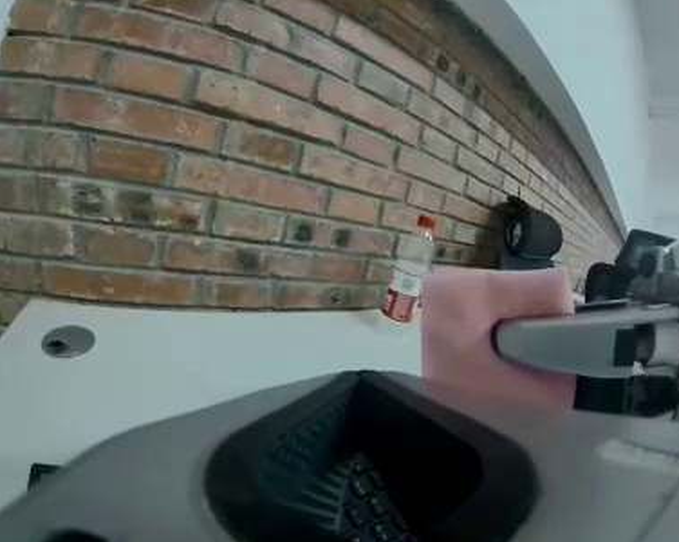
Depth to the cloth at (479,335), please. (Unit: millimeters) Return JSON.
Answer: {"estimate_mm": 152}
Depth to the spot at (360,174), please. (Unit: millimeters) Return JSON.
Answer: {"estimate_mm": 471}
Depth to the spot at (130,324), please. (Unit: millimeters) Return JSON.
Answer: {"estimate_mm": 329}
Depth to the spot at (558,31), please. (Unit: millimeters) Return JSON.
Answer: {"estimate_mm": 402}
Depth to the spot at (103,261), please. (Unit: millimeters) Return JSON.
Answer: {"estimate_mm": 324}
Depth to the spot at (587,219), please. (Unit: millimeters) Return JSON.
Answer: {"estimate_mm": 1321}
